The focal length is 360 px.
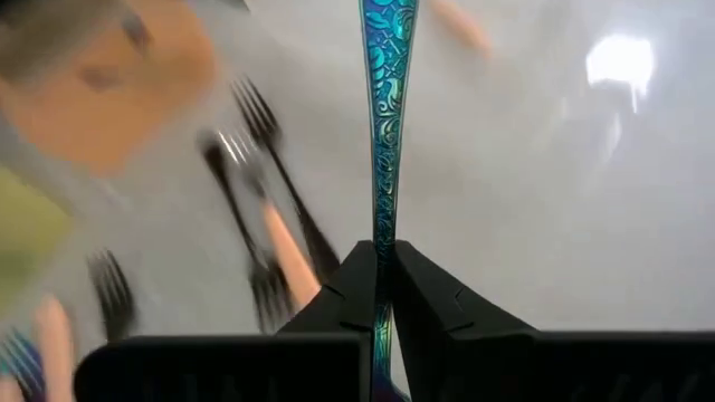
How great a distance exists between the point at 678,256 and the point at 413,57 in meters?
0.234

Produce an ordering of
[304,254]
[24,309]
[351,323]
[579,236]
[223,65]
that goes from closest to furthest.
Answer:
[351,323], [579,236], [304,254], [24,309], [223,65]

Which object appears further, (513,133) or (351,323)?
(513,133)

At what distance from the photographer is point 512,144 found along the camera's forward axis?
0.840 ft

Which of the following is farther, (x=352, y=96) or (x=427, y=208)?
(x=352, y=96)

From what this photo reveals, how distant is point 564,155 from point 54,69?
594 mm

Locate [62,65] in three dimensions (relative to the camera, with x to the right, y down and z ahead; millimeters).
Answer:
(-384, -174, 473)

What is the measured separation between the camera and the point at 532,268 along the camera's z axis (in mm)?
214

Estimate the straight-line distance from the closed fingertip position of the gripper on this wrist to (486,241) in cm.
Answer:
14.0

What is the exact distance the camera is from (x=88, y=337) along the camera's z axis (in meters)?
0.269

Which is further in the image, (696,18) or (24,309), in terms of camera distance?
(24,309)

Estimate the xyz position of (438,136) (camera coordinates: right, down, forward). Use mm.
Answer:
(63, -46, 275)

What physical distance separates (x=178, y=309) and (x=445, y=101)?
25.5 centimetres

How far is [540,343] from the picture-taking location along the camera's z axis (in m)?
0.036

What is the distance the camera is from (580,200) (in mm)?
226

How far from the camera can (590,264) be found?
0.208 m

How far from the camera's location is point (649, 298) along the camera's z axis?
19.3cm

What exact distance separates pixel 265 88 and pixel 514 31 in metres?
0.227

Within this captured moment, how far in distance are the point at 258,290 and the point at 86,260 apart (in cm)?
17.0

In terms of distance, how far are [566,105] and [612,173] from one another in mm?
60

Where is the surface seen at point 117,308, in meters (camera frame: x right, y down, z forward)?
(-0.178, 0.083, 0.272)

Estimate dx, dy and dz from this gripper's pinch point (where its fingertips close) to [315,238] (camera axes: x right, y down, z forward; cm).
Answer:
(-3.9, 1.0, 14.9)

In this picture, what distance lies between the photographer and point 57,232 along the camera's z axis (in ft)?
1.074

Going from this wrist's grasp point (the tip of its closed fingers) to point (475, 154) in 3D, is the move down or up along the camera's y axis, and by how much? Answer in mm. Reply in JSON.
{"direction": "up", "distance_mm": 49}

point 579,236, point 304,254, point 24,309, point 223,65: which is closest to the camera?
point 579,236

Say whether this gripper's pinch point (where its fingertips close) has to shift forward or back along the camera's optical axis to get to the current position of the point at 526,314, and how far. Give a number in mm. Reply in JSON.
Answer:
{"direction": "forward", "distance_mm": 95}

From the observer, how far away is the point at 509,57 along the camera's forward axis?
0.291m
